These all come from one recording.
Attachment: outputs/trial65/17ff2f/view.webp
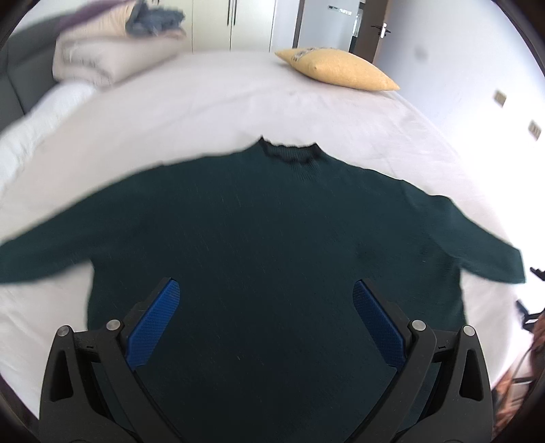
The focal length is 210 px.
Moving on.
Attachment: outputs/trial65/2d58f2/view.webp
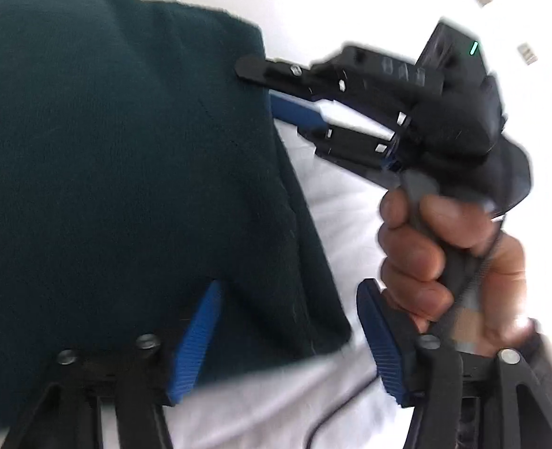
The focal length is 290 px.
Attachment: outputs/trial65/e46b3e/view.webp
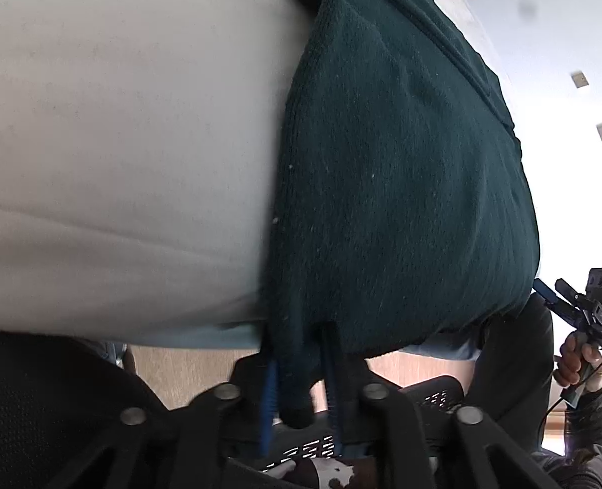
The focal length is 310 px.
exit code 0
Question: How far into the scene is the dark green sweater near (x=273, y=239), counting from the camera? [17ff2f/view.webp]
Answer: roughly 11.1 in

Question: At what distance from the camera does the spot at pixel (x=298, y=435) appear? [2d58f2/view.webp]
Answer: roughly 6.4 in

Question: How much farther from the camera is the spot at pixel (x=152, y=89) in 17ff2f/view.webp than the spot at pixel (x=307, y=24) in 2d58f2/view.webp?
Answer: 14.2 in

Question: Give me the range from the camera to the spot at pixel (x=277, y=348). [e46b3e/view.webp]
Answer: roughly 3.9 in

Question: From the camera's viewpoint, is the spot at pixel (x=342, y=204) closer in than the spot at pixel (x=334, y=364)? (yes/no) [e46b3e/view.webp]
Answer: no

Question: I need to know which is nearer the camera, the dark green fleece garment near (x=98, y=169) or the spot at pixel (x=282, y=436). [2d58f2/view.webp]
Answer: the dark green fleece garment near (x=98, y=169)

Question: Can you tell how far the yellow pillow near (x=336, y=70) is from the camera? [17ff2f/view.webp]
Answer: roughly 24.0 in

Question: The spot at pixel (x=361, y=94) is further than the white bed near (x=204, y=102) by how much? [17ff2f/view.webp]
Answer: roughly 4.9 in

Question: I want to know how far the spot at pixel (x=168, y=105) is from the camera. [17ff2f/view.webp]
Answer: roughly 22.4 in

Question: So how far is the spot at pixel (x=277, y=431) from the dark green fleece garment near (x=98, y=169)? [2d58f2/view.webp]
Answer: roughly 7.2 in

